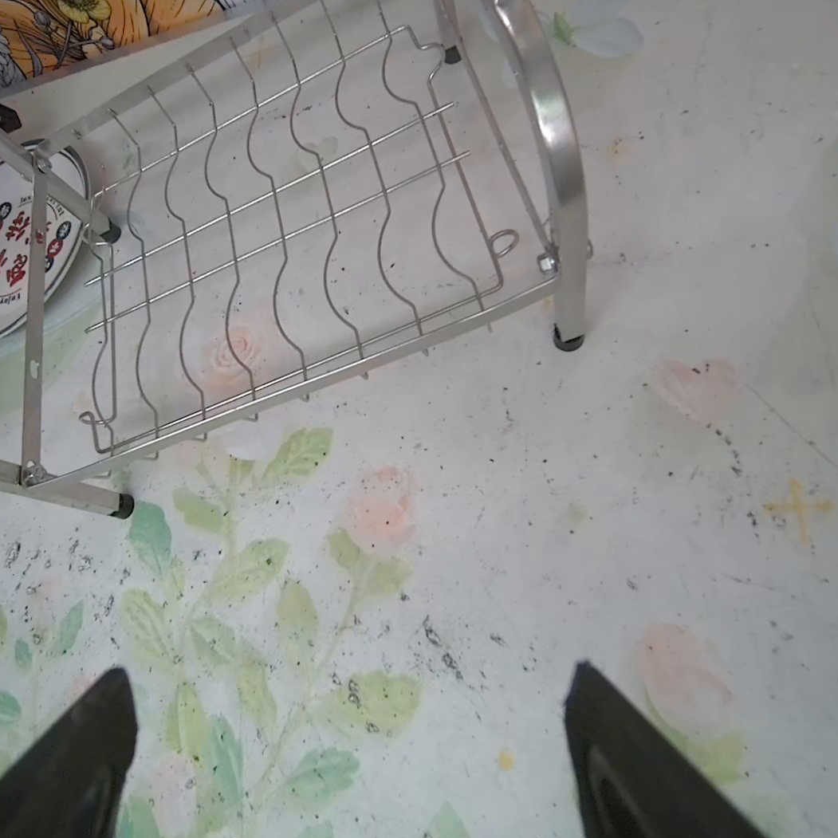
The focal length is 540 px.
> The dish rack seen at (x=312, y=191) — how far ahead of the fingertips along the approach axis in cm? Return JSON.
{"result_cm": 34.7}
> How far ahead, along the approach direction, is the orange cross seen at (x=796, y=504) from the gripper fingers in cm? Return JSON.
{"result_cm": 13.6}
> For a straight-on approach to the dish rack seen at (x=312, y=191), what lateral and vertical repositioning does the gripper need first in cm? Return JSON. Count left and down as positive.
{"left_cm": 3.0, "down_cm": -3.1}
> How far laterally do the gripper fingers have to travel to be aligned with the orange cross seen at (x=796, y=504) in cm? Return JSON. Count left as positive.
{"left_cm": -20.3}
